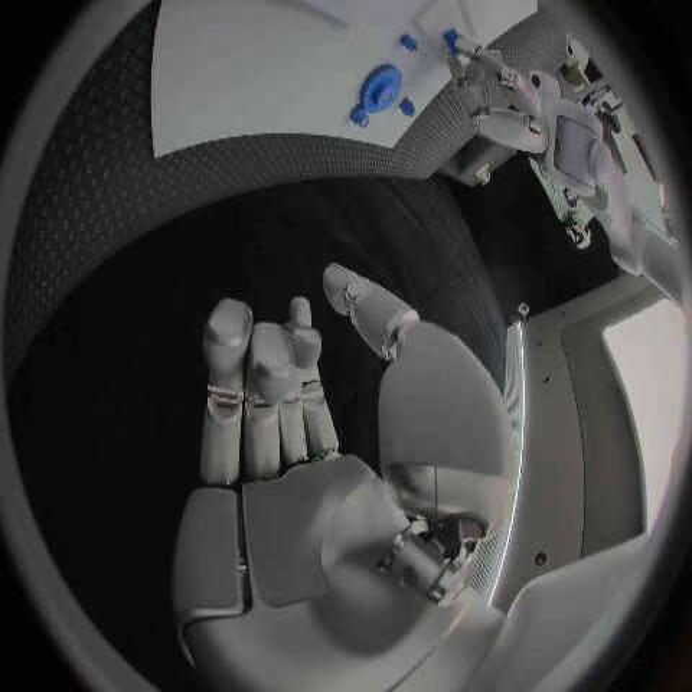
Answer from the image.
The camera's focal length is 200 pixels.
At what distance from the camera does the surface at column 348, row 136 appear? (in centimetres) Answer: 22.4 cm
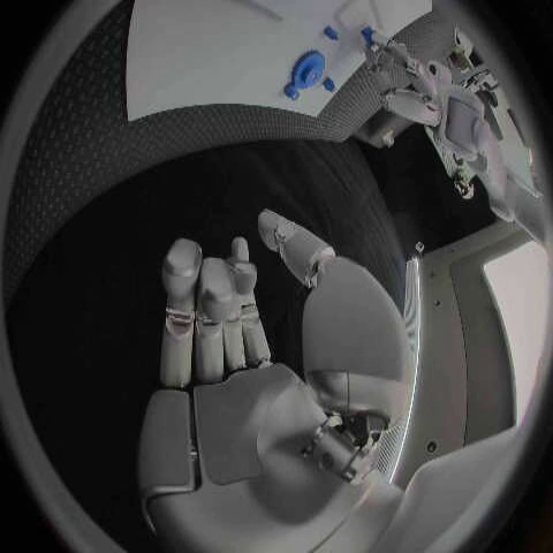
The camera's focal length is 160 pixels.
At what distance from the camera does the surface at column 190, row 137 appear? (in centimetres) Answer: 16.9 cm
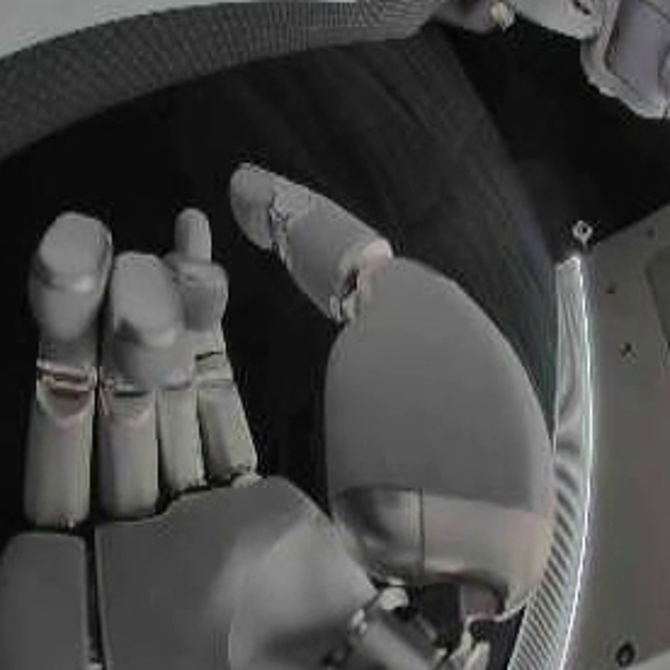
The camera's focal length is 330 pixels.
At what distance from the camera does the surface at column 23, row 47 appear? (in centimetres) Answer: 8.3 cm
